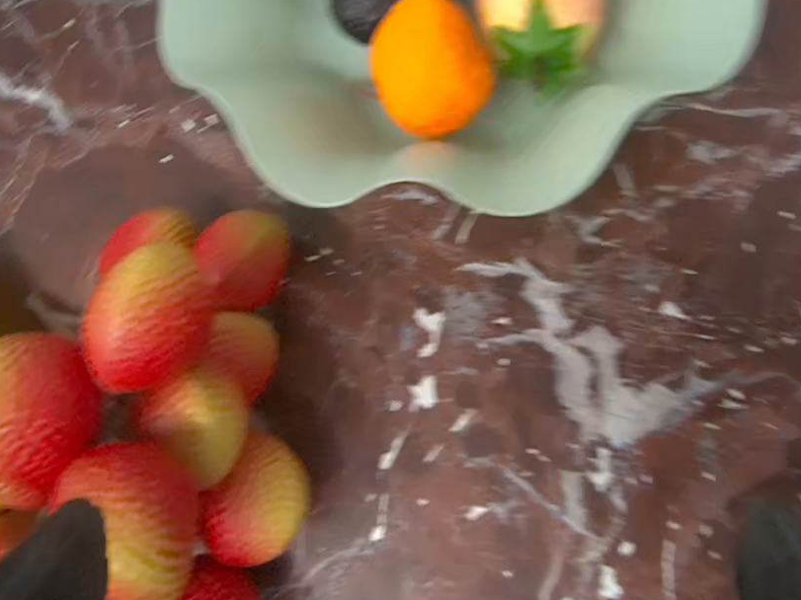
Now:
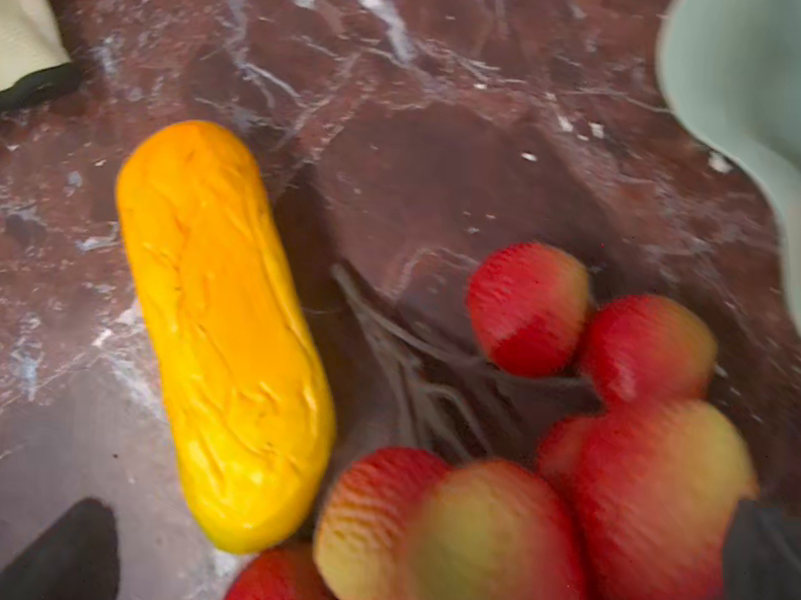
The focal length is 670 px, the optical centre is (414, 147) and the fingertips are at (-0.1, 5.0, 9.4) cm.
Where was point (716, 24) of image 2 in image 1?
[203, 13]
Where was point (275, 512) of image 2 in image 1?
out of view
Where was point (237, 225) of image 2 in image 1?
out of view
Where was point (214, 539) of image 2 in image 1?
out of view
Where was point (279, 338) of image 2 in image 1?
out of view
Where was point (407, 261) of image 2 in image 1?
[89, 272]
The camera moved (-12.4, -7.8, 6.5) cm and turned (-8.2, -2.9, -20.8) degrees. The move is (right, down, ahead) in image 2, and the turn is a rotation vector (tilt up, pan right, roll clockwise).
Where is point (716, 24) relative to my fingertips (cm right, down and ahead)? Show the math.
In image 1: (203, 13)
Lens distortion: small
Corrected for the turn = (203, 13) rotated by (8.2, 2.9, 20.8) degrees = (311, -150)
Shift in x = 311 - 716 = -405 px
Pixels from centre = 311 - 414 = -103 px
Depth = (focal length * move right - pixels from centre * move ahead) / shift = (670 * (-12.4) - (-103) * 6.5) / (-405) = (-8308 - (-669.5)) / (-405) = -7638.5 / (-405) = 18.9 cm
Right of the camera ~ 8.6 cm
Down from the camera ~ -3.3 cm
Offset = (right, down, depth) - fingertips = (8.6, -3.3, 18.9) - (-0.1, 5.0, 9.4) = (8.7, -8.3, 9.5) cm
Is that point where the fingertips would close? no
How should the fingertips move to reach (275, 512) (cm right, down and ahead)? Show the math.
In image 1: out of view, so can't triangulate
Estimated depth ~ 17.9 cm
Right of the camera ~ -3.7 cm
Down from the camera ~ 9.1 cm
Offset = (right, down, depth) - fingertips = (-3.7, 9.1, 17.9) - (-0.1, 5.0, 9.4) = (-3.6, 4.1, 8.5) cm
Is that point where the fingertips would close? no
